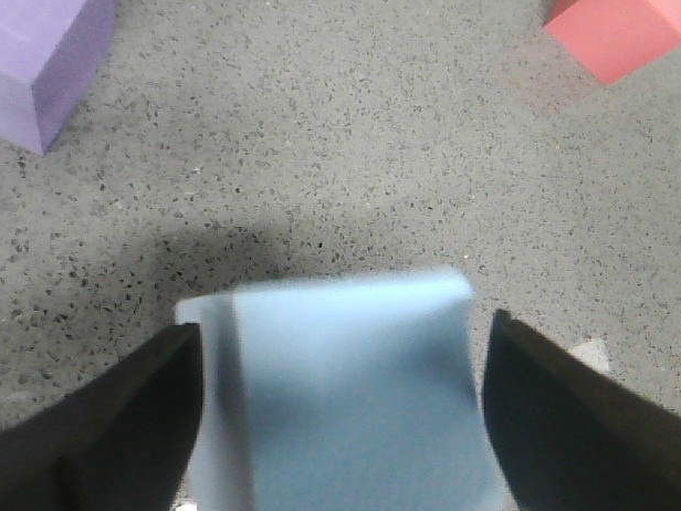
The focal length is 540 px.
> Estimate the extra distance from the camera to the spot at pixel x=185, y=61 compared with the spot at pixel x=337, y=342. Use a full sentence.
The spot at pixel x=185, y=61 is more remote from the camera than the spot at pixel x=337, y=342 by 0.127 m.
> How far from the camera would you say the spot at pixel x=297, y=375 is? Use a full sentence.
From the lens, the spot at pixel x=297, y=375 is about 0.111 m away.
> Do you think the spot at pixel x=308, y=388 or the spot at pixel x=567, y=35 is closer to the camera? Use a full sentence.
Measured from the camera, the closer of the spot at pixel x=308, y=388 and the spot at pixel x=567, y=35 is the spot at pixel x=308, y=388.
